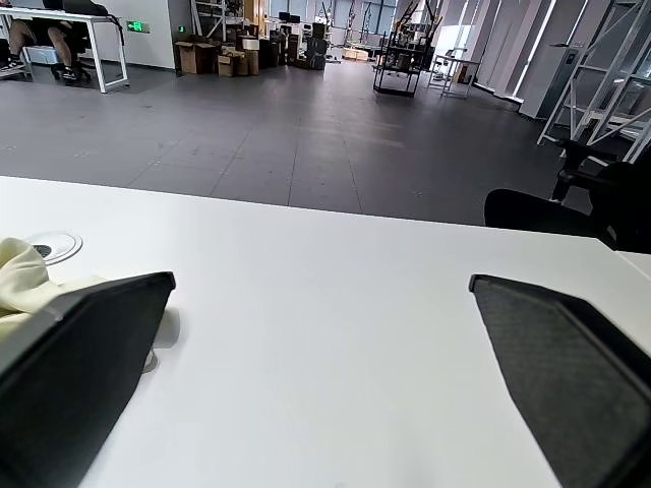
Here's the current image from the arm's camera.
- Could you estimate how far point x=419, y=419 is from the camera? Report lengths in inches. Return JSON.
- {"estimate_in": 8.2}
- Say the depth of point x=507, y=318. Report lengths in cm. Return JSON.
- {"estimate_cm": 8.2}
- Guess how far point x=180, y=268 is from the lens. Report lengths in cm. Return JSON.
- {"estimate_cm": 29.4}
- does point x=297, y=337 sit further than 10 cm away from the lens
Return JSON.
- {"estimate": true}
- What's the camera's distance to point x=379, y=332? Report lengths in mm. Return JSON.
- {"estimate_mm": 265}
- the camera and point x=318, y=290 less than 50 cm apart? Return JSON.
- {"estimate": true}
